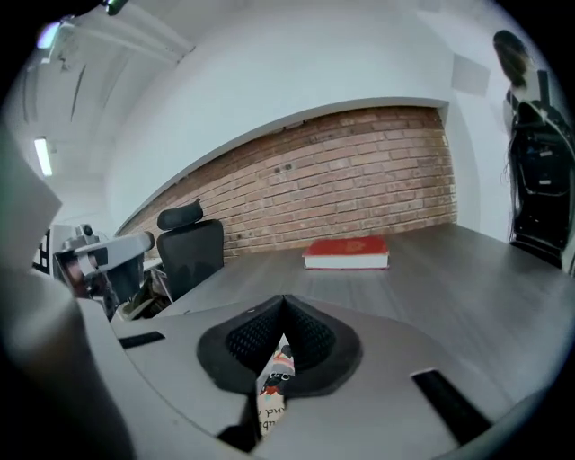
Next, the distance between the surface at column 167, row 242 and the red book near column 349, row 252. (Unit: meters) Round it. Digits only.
1.10

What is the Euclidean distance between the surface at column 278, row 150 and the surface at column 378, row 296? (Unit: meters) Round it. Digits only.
0.86

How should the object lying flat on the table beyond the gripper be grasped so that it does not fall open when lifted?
Firmly, keeping both covers pressed together.

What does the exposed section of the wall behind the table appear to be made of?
It appears to be made of bricks.

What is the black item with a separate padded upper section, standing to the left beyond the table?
It is an office chair with a headrest.

